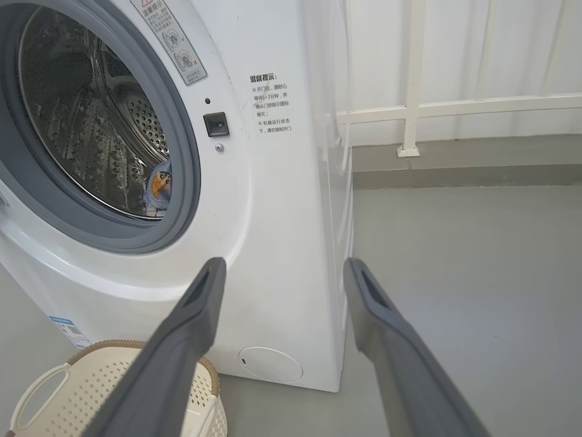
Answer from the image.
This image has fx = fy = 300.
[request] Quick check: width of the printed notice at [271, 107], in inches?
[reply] around 1.2 inches
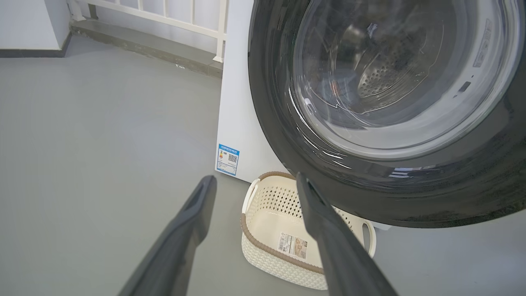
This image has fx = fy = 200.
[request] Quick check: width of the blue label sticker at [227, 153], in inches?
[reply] around 2.5 inches
